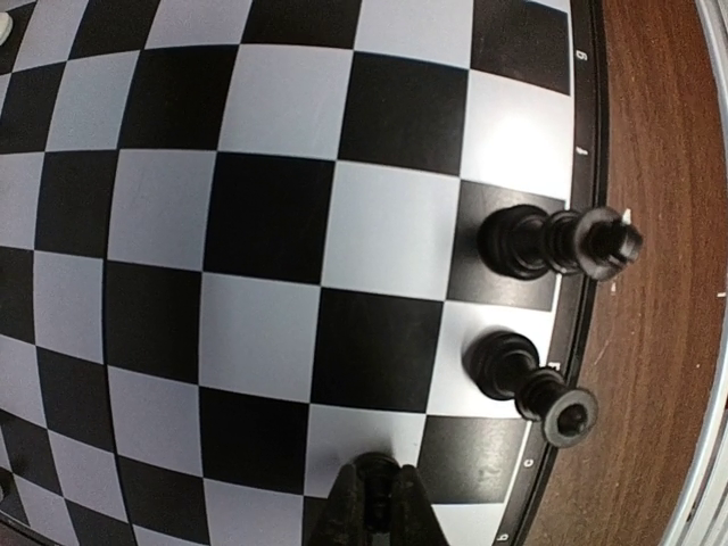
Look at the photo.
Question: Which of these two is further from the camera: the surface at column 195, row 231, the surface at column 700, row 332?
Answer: The surface at column 700, row 332.

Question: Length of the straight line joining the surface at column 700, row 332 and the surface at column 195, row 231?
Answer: 7.5 inches.

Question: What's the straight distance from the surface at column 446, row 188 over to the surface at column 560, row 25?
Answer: 2.7 inches.

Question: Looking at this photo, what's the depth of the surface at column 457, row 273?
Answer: 3.8 inches.

